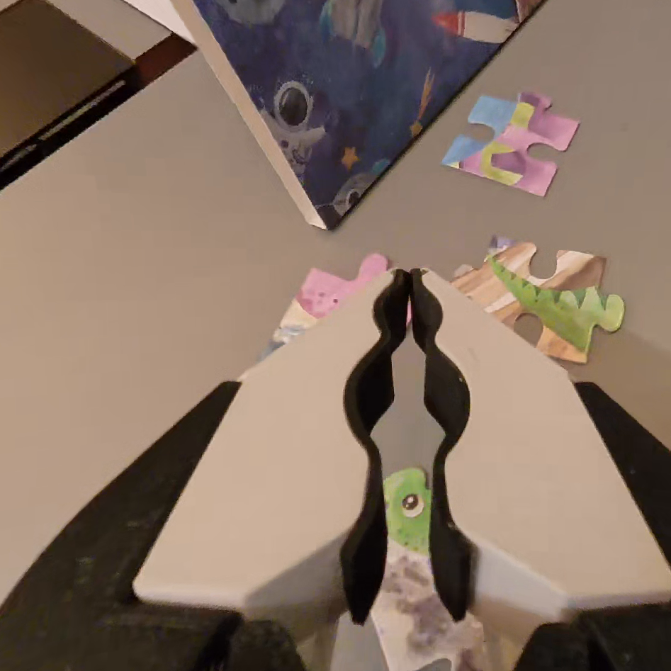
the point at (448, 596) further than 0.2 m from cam no
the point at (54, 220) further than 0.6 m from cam no
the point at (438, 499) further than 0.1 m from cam no
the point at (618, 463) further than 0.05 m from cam yes
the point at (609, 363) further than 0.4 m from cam no
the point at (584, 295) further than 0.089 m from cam yes
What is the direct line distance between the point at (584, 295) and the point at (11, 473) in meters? 0.215
